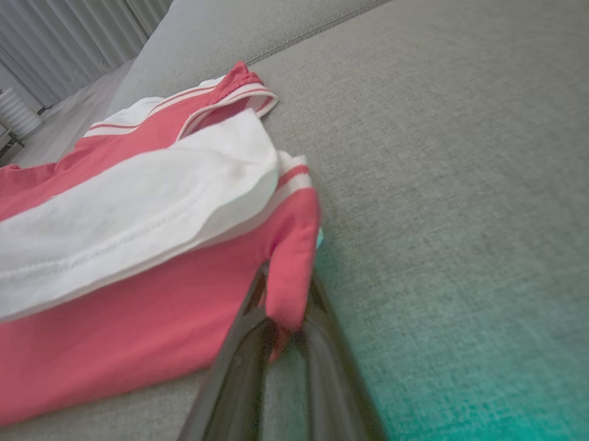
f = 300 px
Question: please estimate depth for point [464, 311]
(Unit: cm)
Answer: Depth: 7.9 centimetres.

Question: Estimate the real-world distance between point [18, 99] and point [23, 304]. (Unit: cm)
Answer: Best guess: 352.0 centimetres.

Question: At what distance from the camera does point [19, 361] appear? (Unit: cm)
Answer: It's about 10.8 centimetres away.

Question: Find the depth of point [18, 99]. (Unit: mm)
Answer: 2531 millimetres from the camera.

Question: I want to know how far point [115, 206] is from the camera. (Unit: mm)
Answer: Roughly 114 millimetres.

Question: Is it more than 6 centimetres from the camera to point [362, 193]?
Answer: Yes

